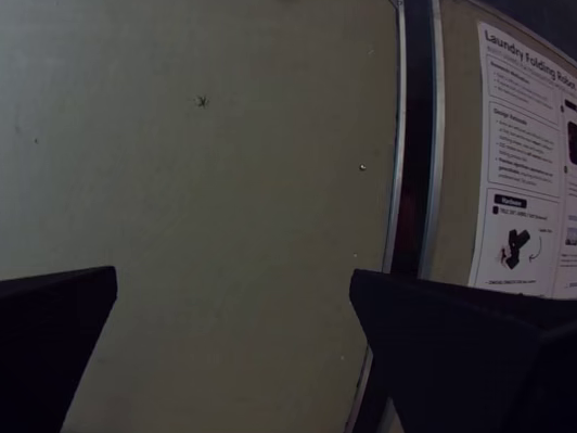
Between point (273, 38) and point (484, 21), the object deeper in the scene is point (484, 21).
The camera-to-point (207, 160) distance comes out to 612 mm.
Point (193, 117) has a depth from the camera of 605 mm.
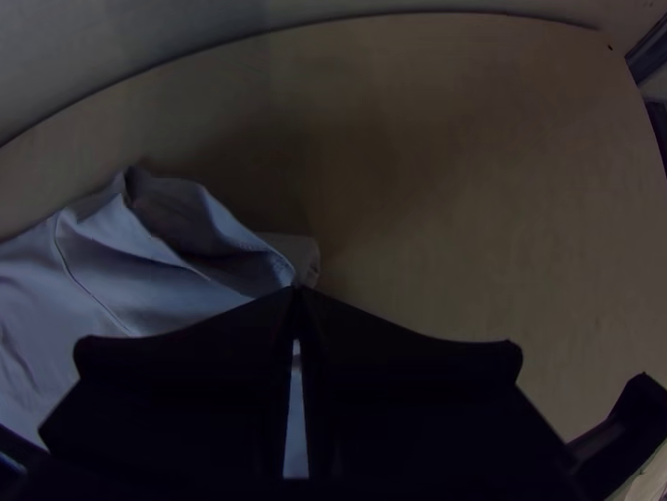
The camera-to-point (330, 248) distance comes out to 176 mm.
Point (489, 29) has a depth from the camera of 176 mm.
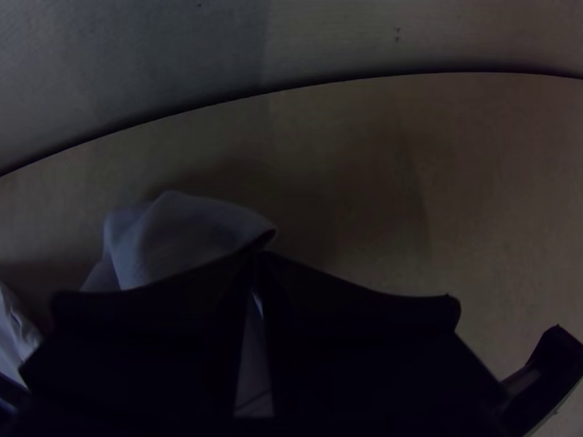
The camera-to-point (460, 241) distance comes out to 108 mm.
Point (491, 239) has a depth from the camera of 106 mm.
